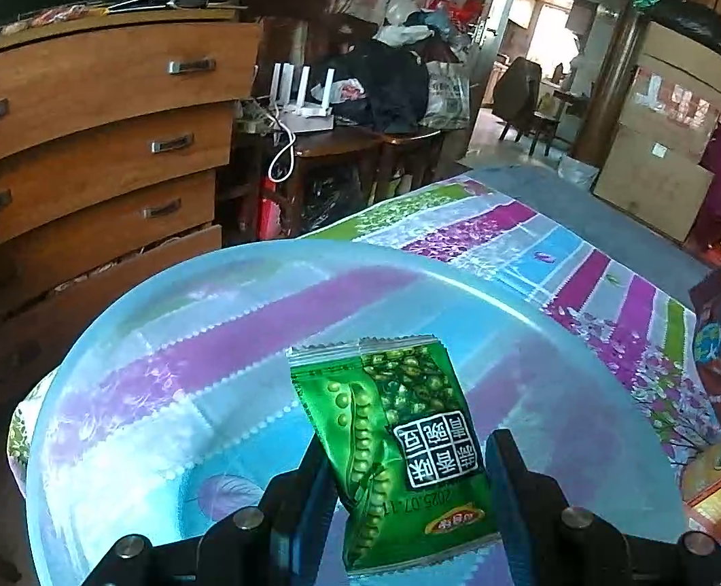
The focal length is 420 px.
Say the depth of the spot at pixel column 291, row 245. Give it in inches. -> around 12.0 in
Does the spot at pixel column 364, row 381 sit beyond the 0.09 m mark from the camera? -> yes
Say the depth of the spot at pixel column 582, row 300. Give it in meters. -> around 0.597 m
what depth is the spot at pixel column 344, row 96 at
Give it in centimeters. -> around 145.5 cm
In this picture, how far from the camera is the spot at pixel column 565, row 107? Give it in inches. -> around 153.0 in
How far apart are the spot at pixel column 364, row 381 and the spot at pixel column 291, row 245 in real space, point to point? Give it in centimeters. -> around 21.0 cm
